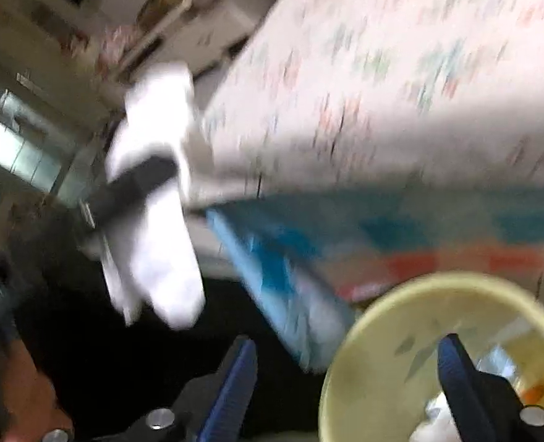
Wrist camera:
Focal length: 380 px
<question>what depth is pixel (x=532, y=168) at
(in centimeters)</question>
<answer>13.8 cm</answer>
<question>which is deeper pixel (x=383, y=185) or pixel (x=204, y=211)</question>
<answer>pixel (x=204, y=211)</answer>
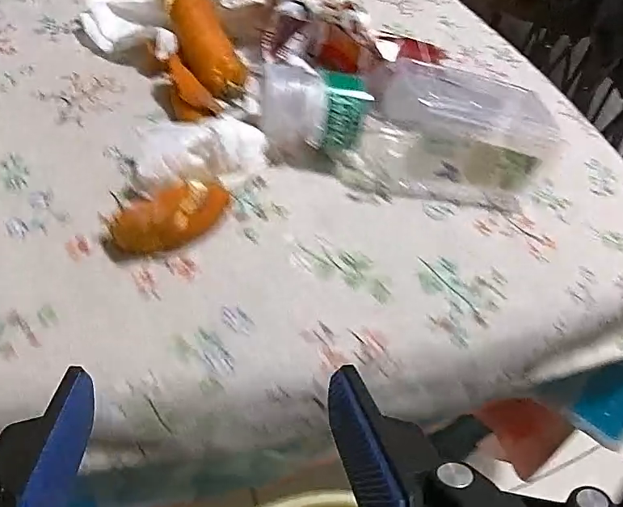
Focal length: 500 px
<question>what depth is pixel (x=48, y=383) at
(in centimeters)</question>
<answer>14.4 cm</answer>
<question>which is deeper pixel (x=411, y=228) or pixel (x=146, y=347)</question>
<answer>pixel (x=411, y=228)</answer>
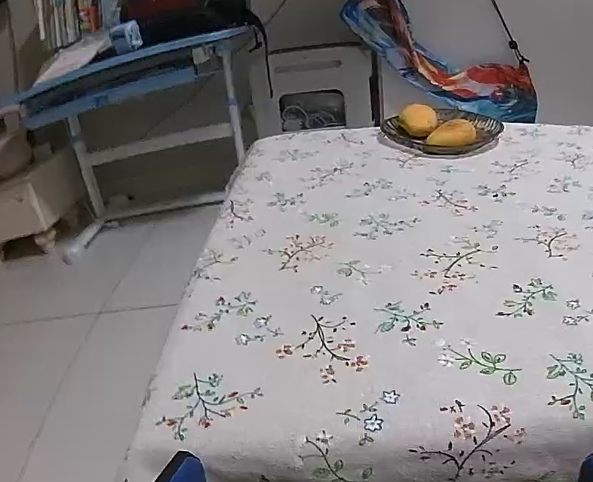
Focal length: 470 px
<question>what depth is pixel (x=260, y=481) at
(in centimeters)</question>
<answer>20.6 cm</answer>
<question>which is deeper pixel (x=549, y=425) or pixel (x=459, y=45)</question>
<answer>pixel (x=459, y=45)</answer>
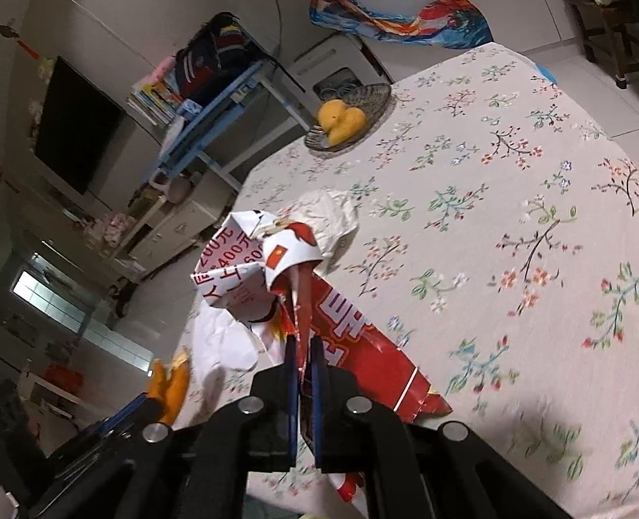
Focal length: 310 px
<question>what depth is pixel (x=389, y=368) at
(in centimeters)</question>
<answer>12.8 cm</answer>
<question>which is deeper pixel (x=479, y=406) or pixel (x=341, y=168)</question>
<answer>pixel (x=341, y=168)</answer>
